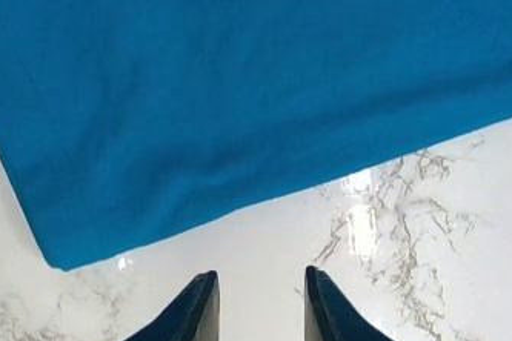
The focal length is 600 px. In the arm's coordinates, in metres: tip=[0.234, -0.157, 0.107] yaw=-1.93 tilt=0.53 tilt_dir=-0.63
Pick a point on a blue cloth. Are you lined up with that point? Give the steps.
Blue cloth: at (197, 31)
Going straight down, the gripper lands at: (223, 173)
Offset right in the picture ≈ -0.008 m
Offset up in the picture ≈ 0.055 m
Picture right, in the arm's axes = (cos(yaw), sin(yaw)) = (cos(-1.93), sin(-1.93)) = (-0.352, -0.936)
Picture up, in the arm's axes = (-sin(yaw), cos(yaw)) = (0.936, -0.352)
Move = offset right × picture right + offset up × picture up = -0.008 × (-0.352, -0.936) + 0.055 × (0.936, -0.352) = (0.054, -0.012) m
New position = tip + move = (0.234, -0.157) + (0.054, -0.012) = (0.288, -0.169) m
Distance to move = √(0.054² + (-0.012)²) = 0.055 m
Lined up (within 0.02 m)? 0.055 ≥ 0.02, so no
